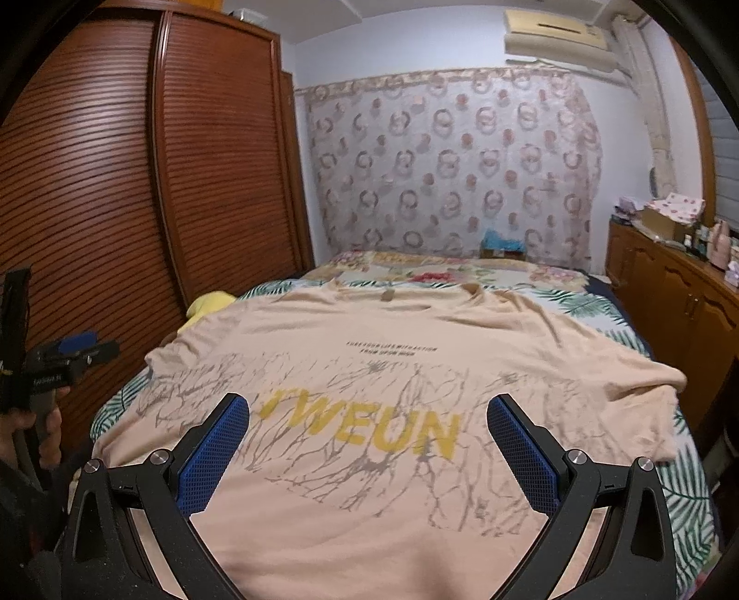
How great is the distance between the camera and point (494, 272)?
1285mm

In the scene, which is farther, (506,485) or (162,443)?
(162,443)

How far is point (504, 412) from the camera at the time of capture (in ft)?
0.313

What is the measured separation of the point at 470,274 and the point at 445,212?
92.3 cm

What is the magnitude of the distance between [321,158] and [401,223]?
871mm

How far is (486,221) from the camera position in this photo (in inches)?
75.18

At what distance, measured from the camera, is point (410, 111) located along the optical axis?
1.713m

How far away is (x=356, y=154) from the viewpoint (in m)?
2.007

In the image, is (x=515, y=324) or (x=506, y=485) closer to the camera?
(x=506, y=485)

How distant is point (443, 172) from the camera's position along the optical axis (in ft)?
6.124

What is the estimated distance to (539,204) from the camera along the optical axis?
168.3 centimetres

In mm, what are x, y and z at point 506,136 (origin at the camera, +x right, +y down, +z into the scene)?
(963, -1260, 1562)

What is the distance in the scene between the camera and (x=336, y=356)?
1.105 ft

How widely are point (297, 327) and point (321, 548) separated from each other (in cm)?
30.9

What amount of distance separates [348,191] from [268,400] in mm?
2197

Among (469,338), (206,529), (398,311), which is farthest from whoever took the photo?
(398,311)

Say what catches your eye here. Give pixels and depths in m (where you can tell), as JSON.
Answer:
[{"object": "yellow lettering", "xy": [365, 427], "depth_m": 0.235}, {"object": "peach T-shirt", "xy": [369, 333], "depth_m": 0.375}, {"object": "leaf-print bed cover", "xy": [614, 304]}]

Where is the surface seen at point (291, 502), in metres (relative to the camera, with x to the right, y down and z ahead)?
(-0.056, 0.135, 0.172)
